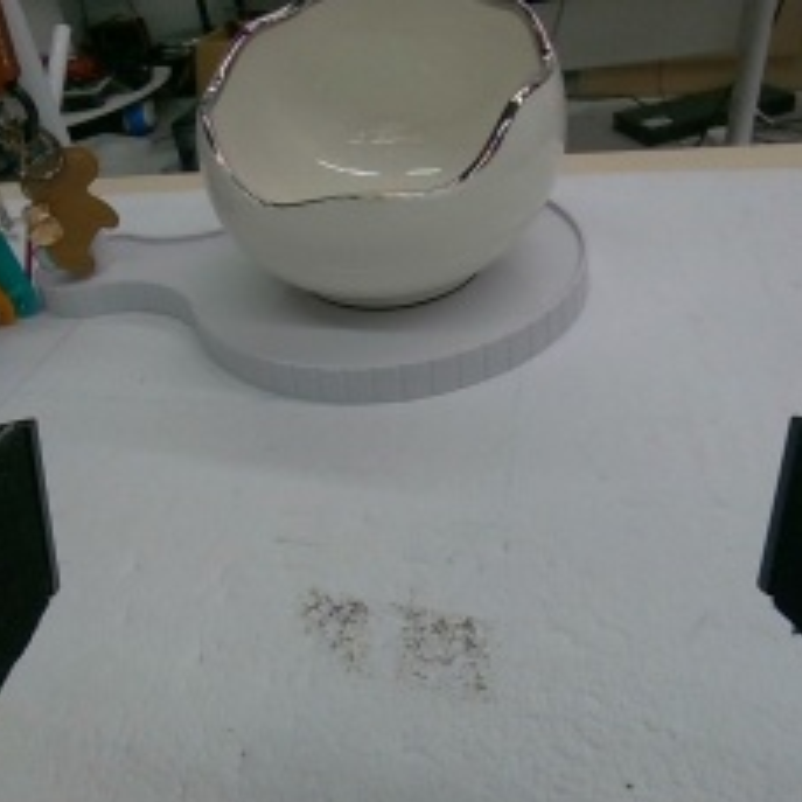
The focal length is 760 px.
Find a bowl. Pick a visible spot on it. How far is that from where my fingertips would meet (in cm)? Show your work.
Where the fingertips would meet: at (384, 477), depth ≈ 11.2 cm
Bowl: at (379, 145), depth ≈ 32.7 cm
Forward = object depth − fingertip depth = 32.7 − 11.2 = 21.5 cm
Right of the fingertips ≈ 1.5 cm
Down from the fingertips ≈ -12.7 cm
Straight-line distance = √(forward² + right² + down²) = √(21.5² + 1.5² + (-12.7)²) = 25.0 cm
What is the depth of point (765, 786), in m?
0.15
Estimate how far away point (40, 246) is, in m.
0.35
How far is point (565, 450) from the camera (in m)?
0.24
